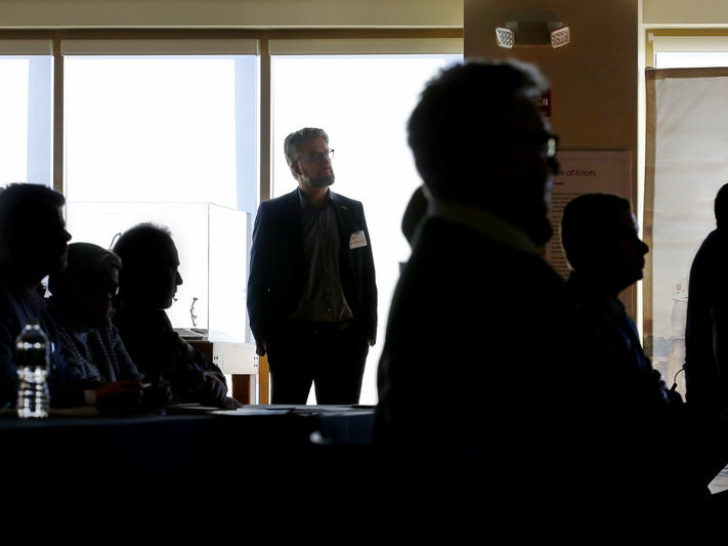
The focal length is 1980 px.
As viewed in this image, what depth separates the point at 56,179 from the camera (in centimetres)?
1224

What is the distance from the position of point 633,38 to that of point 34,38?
149 inches

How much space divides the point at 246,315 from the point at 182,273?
70 cm

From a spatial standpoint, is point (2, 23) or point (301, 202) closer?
point (301, 202)

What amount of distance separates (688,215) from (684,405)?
6.37m

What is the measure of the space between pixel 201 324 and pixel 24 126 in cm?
207

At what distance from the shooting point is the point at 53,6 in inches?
474

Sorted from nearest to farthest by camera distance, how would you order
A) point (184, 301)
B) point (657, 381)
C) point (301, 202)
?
point (657, 381) → point (301, 202) → point (184, 301)

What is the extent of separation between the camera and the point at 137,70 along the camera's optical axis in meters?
12.2

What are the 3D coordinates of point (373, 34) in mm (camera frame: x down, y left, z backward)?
(-1458, -56, -12101)

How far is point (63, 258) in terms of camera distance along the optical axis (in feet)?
18.3

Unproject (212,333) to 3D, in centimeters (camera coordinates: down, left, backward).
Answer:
(34, 85, -1114)

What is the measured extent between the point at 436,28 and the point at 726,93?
1.79 metres

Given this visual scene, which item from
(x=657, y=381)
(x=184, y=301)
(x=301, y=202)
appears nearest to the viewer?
(x=657, y=381)

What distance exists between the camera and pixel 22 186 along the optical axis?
5592 millimetres

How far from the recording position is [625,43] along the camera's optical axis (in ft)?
35.0

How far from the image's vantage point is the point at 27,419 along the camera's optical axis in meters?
4.21

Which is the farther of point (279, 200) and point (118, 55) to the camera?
point (118, 55)

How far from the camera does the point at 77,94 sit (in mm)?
12293

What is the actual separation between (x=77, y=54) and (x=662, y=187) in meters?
3.66

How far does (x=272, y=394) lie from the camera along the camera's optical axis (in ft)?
29.7

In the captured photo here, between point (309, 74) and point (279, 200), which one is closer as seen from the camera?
point (279, 200)

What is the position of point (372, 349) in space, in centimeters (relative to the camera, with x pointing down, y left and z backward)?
(48, -5, -1237)
